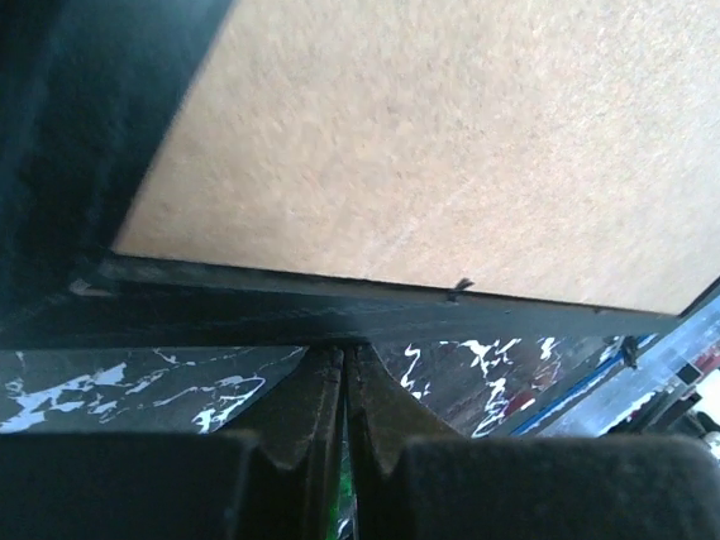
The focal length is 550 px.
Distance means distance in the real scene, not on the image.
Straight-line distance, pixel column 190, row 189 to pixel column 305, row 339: 5.4 cm.
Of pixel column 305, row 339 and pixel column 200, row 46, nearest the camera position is pixel column 200, row 46.
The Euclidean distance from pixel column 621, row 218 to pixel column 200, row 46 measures 16.2 cm.
